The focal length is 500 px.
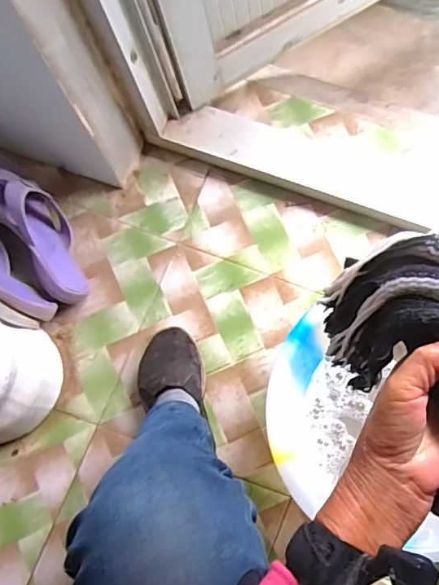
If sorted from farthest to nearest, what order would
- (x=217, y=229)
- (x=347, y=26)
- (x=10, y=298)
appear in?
(x=347, y=26) → (x=217, y=229) → (x=10, y=298)

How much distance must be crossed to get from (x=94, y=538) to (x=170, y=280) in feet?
1.755

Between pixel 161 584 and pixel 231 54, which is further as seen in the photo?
pixel 231 54

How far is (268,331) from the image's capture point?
2.463 feet

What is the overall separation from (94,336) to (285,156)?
0.426 metres

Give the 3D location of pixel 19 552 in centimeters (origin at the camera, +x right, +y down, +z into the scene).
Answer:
(-27.3, 36.8, 70.8)

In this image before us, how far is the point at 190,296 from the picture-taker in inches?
31.34

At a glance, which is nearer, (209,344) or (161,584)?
(161,584)

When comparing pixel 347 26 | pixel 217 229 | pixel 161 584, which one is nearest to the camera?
pixel 161 584

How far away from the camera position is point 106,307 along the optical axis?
0.828 m

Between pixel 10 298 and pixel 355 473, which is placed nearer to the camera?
pixel 355 473

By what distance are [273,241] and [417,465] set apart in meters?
0.568

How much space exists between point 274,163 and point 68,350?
1.455 feet

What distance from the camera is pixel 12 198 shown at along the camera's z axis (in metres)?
0.795

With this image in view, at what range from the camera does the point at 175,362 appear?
0.722 meters

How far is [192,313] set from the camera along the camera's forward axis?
78.0cm

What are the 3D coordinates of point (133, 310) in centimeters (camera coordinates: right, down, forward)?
(-11.9, 3.9, 81.4)

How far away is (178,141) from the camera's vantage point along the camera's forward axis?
0.880m

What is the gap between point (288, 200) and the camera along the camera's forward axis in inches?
32.86

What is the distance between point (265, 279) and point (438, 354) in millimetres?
526

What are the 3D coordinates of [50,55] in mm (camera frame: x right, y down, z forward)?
(-172, -249, 691)

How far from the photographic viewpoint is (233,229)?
82.8 cm

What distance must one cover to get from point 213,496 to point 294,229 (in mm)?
557
